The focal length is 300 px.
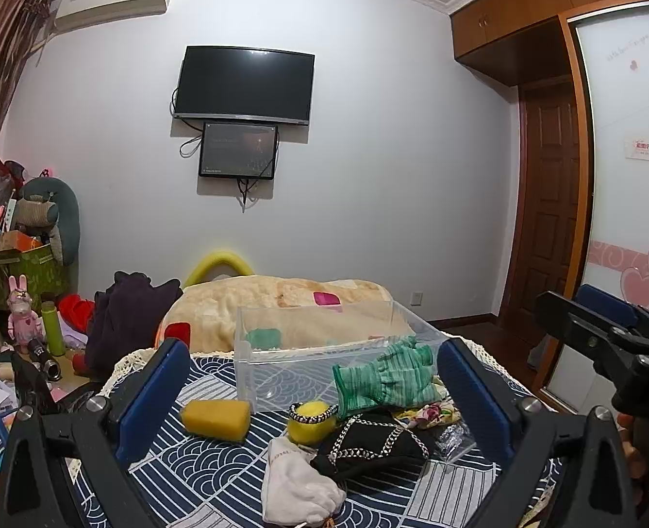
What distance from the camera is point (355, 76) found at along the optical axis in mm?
1523

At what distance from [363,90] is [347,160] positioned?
45.9 centimetres

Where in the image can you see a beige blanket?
[275, 301]

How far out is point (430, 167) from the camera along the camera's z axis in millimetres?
1797

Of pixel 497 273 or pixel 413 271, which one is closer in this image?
pixel 413 271

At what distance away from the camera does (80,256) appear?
130.7 cm

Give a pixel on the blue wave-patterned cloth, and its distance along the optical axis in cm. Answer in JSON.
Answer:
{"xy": [198, 476], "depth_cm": 20.1}

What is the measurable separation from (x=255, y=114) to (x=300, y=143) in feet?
0.982

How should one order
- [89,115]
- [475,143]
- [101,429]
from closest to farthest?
[101,429]
[89,115]
[475,143]

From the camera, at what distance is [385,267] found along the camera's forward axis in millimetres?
1870

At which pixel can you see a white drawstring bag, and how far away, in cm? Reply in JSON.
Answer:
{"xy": [297, 488], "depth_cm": 17.1}

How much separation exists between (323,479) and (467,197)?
212.5cm

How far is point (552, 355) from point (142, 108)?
247.2 cm

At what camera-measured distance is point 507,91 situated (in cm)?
186.1

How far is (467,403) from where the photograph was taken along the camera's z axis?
0.086 metres

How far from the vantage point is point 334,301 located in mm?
919

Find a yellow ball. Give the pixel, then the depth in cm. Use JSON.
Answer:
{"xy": [309, 432], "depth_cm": 24.3}

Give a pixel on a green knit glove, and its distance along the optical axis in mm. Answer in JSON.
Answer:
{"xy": [385, 377], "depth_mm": 277}

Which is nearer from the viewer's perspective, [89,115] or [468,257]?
[89,115]

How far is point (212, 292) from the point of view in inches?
32.55

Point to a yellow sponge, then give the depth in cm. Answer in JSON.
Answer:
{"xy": [216, 418], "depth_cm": 24.6}

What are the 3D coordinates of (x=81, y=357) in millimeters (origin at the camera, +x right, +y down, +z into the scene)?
(-685, 272, 609)

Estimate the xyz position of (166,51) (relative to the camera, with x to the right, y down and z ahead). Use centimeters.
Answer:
(-87.6, -118.9, 118.1)
